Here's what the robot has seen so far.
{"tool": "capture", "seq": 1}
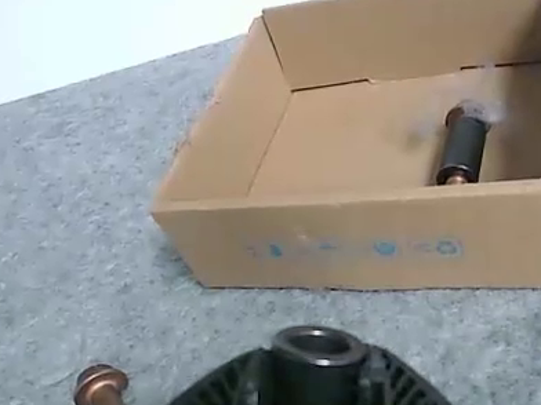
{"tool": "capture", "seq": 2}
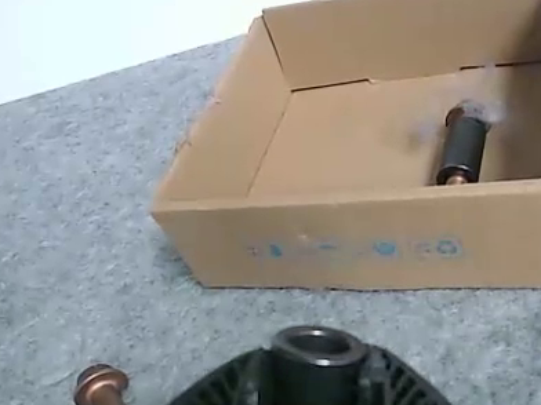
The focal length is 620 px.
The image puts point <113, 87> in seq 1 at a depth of 472 millimeters.
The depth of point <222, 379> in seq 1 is 112 millimeters.
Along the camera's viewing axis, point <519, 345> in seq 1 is 206 millimeters out.
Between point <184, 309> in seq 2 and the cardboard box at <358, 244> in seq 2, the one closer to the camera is the cardboard box at <358, 244> in seq 2.
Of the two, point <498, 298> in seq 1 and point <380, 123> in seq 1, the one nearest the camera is point <498, 298> in seq 1.
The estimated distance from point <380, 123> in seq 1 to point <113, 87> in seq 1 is 226 millimeters.
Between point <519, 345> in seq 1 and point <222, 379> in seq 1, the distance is 135 millimeters.
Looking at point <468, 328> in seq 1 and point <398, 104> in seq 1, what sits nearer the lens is point <468, 328> in seq 1.
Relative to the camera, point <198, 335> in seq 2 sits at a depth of 264 millimeters.
